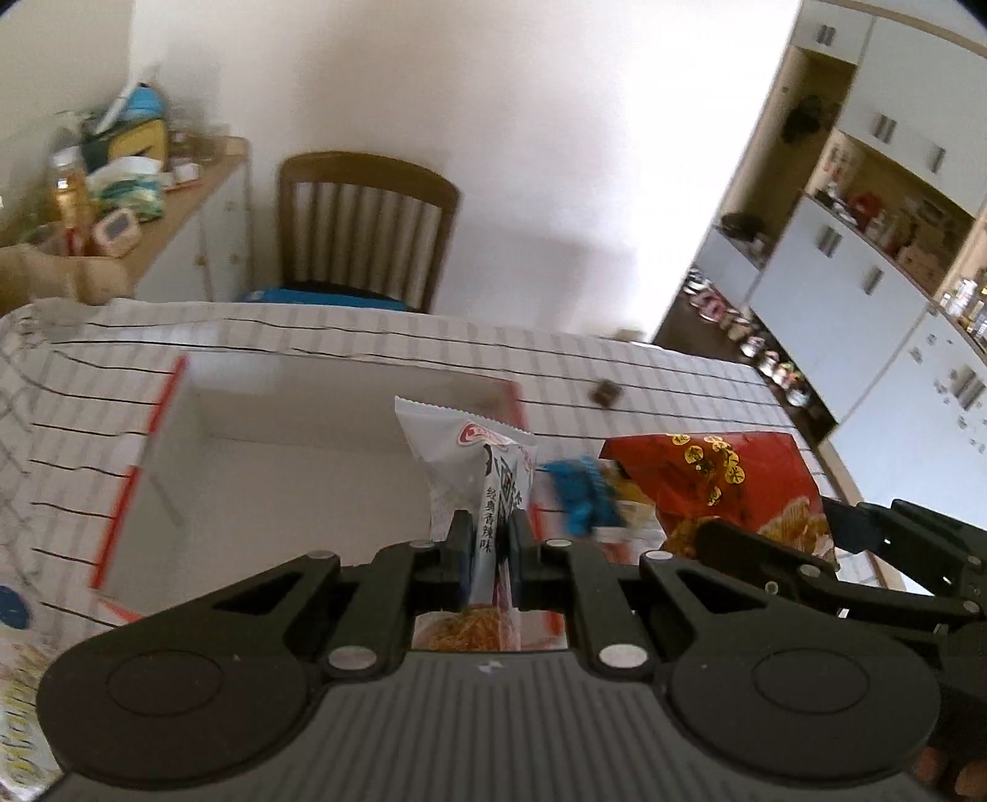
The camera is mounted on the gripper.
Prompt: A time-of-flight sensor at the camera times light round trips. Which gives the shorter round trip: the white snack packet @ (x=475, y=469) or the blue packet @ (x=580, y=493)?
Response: the white snack packet

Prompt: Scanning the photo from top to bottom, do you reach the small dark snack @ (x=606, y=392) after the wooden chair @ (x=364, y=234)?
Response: yes

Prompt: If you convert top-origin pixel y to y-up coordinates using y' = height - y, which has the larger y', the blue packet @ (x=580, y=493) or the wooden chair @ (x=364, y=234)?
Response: the wooden chair

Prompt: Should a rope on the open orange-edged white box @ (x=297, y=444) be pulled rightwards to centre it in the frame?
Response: yes

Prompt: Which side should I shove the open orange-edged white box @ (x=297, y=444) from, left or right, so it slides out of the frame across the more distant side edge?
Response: left

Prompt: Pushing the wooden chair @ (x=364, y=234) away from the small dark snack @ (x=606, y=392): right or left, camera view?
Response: left

